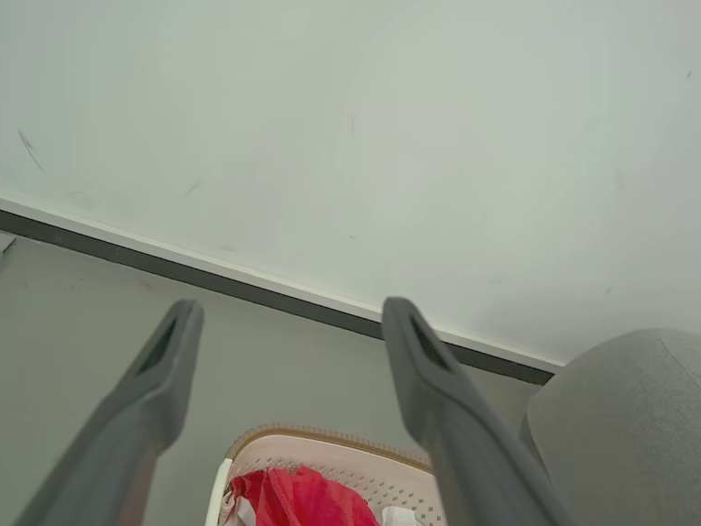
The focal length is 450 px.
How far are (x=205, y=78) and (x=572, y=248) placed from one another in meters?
0.662

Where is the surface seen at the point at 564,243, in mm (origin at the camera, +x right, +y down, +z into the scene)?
(359, -33, 815)

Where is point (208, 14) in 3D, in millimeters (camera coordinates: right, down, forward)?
(-187, -331, 573)

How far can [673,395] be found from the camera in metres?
0.557

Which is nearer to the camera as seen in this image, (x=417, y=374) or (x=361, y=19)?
(x=417, y=374)

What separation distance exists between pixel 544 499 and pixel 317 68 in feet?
2.112

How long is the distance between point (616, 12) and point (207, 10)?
1.736ft

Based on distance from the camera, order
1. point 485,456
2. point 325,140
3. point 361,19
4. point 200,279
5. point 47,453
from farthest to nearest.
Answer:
point 200,279 > point 325,140 > point 361,19 > point 47,453 > point 485,456

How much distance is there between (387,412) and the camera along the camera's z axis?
765 millimetres

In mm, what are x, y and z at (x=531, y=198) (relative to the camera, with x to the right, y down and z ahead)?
(286, -103, 762)

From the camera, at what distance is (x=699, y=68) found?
66.9cm

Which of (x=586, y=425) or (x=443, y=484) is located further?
(x=586, y=425)

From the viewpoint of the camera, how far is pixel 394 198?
74.5cm

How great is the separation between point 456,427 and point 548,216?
77.8 centimetres

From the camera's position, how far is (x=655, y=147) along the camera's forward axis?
2.393ft

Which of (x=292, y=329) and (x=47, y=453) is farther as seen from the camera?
(x=292, y=329)

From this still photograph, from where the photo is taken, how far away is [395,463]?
51.1 cm

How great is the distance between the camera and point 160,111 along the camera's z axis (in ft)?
2.080

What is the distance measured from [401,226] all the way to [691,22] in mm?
460

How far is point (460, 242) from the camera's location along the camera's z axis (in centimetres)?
80.1

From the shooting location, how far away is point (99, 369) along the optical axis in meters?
0.589

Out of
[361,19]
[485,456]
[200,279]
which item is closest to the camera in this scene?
[485,456]

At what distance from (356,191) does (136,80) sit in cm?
37.1
